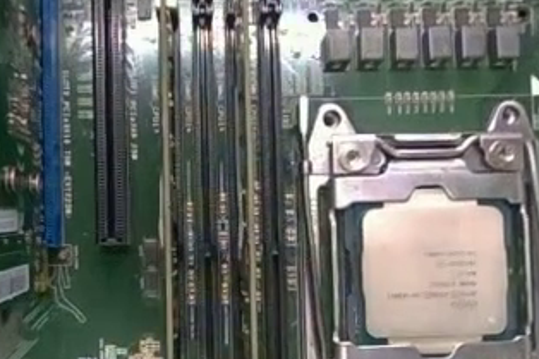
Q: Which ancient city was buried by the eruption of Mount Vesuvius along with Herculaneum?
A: Pompeii
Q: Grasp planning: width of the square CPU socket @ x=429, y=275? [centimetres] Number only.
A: 4.4
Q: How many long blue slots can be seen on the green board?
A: There is one long blue slot.
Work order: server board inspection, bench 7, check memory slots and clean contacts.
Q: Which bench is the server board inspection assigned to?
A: Bench 7
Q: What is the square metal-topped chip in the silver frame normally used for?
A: Processing a computer's instructions
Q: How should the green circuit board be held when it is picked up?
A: By its edges, while grounded against static
